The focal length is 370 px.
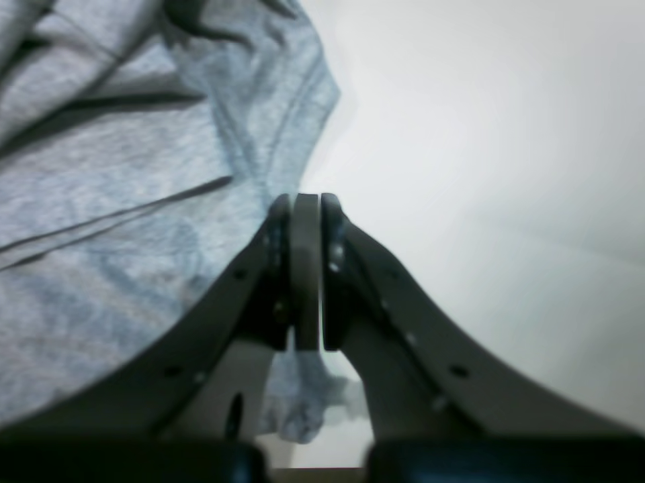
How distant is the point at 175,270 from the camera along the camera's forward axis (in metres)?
0.190

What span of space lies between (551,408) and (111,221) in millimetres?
190

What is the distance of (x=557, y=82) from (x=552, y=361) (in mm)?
193

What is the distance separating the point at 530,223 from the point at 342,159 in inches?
5.40

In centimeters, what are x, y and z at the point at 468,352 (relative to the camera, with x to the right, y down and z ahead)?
(2.5, 1.9, 6.1)

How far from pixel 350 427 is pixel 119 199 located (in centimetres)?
18.5

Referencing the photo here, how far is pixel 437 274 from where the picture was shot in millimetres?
230

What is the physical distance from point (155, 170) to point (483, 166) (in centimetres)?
18.8

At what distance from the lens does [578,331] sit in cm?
25.8

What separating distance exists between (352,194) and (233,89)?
0.268ft

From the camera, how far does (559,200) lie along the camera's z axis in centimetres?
24.4

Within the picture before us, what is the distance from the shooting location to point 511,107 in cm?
22.8

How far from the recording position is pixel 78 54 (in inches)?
6.16

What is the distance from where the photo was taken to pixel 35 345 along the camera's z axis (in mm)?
179

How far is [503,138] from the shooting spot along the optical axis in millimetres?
229

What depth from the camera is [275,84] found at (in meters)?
0.184

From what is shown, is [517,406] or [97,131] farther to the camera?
[97,131]

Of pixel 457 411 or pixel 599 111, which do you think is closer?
pixel 457 411

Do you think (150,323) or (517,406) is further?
(150,323)

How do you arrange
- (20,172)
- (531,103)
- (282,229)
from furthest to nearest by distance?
1. (531,103)
2. (20,172)
3. (282,229)

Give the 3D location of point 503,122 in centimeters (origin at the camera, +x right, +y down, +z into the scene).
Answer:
(11.5, -7.5, 22.8)

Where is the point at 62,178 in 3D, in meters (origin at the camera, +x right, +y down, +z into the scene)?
(-0.119, -0.029, 0.173)

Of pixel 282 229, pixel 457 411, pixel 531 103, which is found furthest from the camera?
pixel 531 103
